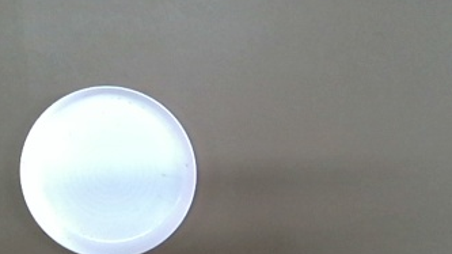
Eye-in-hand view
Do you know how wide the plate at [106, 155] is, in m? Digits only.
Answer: 0.183
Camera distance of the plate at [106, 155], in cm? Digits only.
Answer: 56.4
